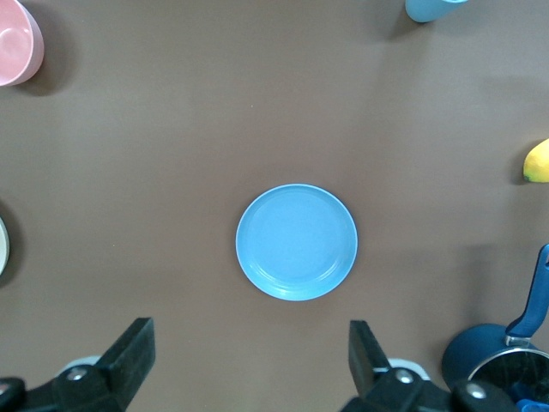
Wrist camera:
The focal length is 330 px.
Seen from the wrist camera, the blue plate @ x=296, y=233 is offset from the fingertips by 4.8 cm right.
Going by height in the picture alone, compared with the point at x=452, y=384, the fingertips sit higher.
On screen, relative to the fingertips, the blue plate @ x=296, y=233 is higher.
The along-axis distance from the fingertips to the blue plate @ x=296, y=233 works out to 39.4 cm.
